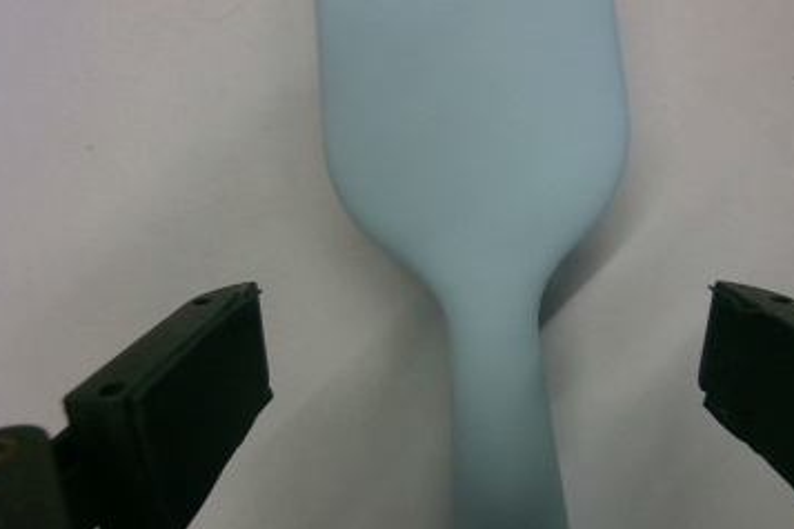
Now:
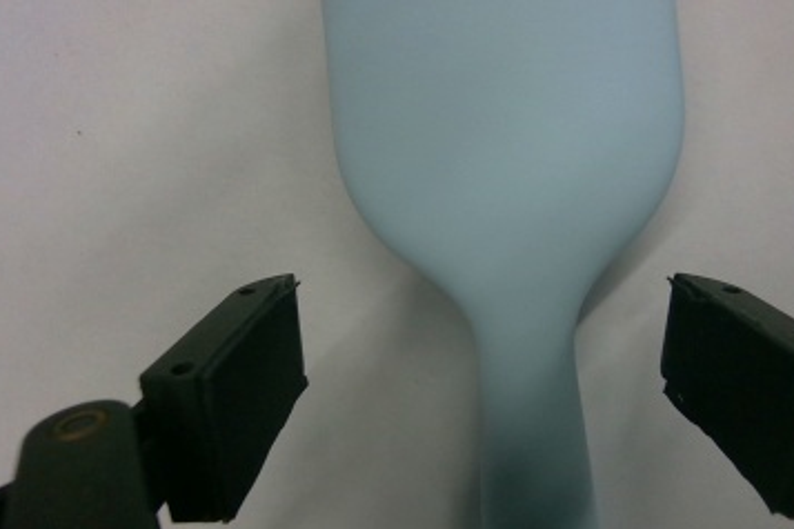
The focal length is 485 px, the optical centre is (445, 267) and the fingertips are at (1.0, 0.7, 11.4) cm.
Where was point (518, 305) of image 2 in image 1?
[488, 291]
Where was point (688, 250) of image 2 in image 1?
[646, 252]
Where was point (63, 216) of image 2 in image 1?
[67, 225]
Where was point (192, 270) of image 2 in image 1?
[187, 279]
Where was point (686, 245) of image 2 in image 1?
[643, 248]
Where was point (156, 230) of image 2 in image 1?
[155, 239]
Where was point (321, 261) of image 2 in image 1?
[312, 269]
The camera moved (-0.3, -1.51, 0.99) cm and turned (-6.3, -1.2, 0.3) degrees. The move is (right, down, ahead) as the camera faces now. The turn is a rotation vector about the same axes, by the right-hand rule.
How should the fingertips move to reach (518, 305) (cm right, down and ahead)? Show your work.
Match in image 1: (488, 291)
Lens distortion: small
Corrected for the turn = (488, 291) rotated by (6.3, 1.2, -0.3) degrees = (498, 237)
Shift in y = 237 − 305 = -68 px
Pixels from centre = 237 − 267 = -30 px
Depth = (focal length × move down − pixels from centre × move ahead) ÷ shift = (485 × (-1.51) − (-30) × 0.99) ÷ (-68) = (-732.35 − (-29.7)) ÷ (-68) = -702.65 ÷ (-68) = 10.3 cm
Right of the camera = (x − centre x) × depth ÷ focal length = (518 − 445) × 10.3 ÷ 485 = 1.6 cm
Down from the camera = (y − centre y) × depth ÷ focal length = (305 − 267) × 10.3 ÷ 485 = 0.8 cm
From the fingertips = (right, down, depth) − fingertips = (1.6, 0.8, 10.3) − (1.0, 0.7, 11.4) = (0.6, 0.1, -1.1) cm
Between the fingers? yes
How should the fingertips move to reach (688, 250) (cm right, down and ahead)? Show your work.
Match in image 1: (646, 252)
Lens distortion: small
Corrected for the turn = (646, 252) rotated by (6.3, 1.2, -0.3) degrees = (660, 197)
Shift in y = 197 − 250 = -53 px
Pixels from centre = 197 − 267 = -70 px
Depth = (focal length × move down − pixels from centre × move ahead) ÷ shift = (485 × (-1.51) − (-70) × 0.99) ÷ (-53) = (-732.35 − (-69.3)) ÷ (-53) = -663.05 ÷ (-53) = 12.5 cm
Right of the camera = (x − centre x) × depth ÷ focal length = (688 − 445) × 12.5 ÷ 485 = 6.3 cm
Down from the camera = (y − centre y) × depth ÷ focal length = (250 − 267) × 12.5 ÷ 485 = -0.4 cm
From the fingertips = (right, down, depth) − fingertips = (6.3, -0.4, 12.5) − (1.0, 0.7, 11.4) = (5.3, -1.1, 1.1) cm
Between the fingers? no
